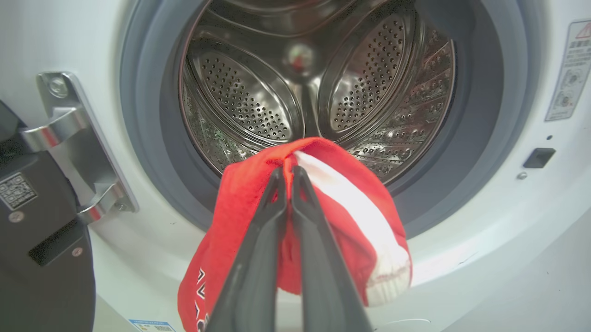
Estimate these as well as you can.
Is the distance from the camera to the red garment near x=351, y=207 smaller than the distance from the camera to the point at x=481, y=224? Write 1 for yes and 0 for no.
1
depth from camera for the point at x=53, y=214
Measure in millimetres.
156 millimetres
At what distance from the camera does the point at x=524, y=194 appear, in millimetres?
235 millimetres
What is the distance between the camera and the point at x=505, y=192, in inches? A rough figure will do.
9 inches
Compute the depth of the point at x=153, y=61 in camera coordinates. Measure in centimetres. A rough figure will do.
15 centimetres
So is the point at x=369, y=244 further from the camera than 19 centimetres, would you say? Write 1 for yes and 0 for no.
0
